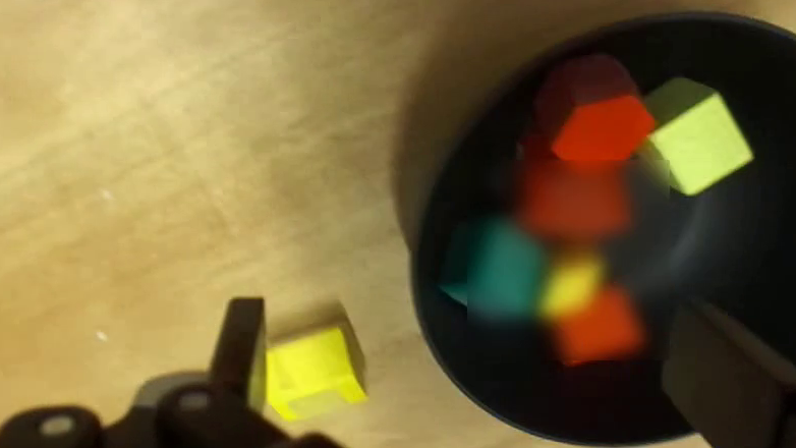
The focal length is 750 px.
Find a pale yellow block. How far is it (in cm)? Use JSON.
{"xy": [696, 150], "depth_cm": 27.7}
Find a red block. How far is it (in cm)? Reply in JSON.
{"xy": [592, 114], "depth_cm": 26.9}
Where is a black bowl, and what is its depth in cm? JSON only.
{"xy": [764, 246], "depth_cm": 30.6}
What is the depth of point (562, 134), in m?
0.275
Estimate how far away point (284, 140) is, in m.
0.322
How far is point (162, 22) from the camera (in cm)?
30.3
